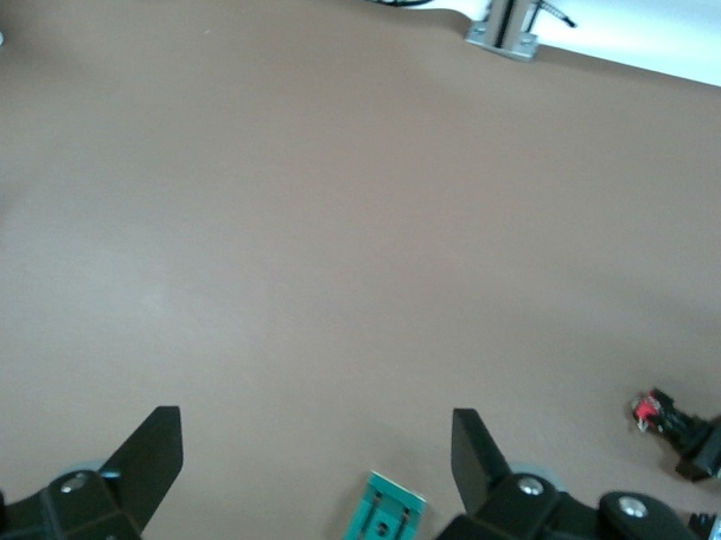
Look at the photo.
In the tool frame, the load switch located at column 383, row 510 is offset from the fingertips by 3.6 centimetres right, 11.8 centimetres down and 13.2 centimetres forward.
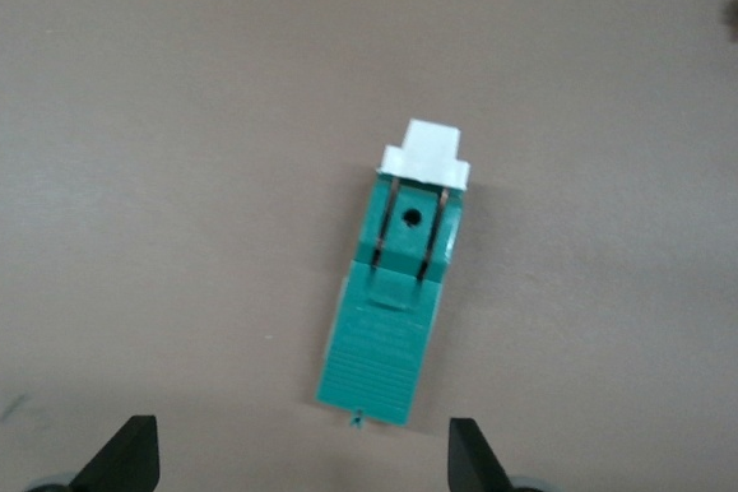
In the tool frame, the switch is offset from the fingertips by 4.0 centimetres right, 3.6 centimetres up and 6.6 centimetres forward.
